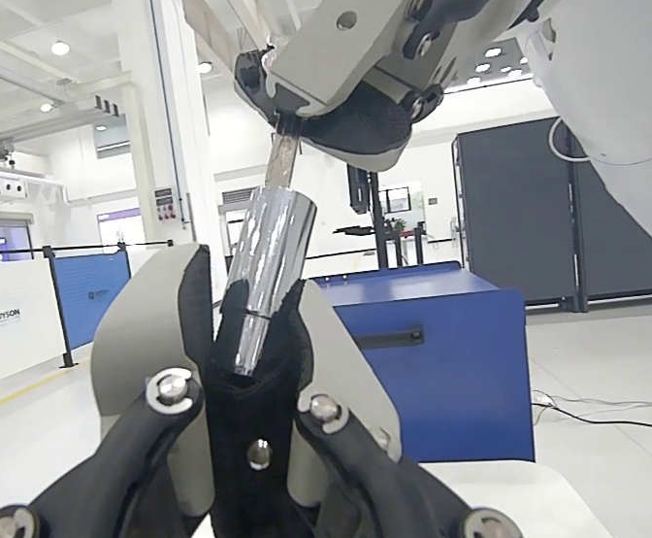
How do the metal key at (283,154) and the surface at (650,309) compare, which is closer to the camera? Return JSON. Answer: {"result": "metal key at (283,154)"}
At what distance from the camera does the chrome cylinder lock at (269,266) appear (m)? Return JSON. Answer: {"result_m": 0.12}
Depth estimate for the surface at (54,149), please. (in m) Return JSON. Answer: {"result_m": 7.05}
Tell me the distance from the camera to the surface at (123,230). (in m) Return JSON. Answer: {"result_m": 6.90}
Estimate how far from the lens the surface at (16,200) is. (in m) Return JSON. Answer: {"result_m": 6.62}
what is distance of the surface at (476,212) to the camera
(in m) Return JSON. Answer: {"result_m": 4.23}
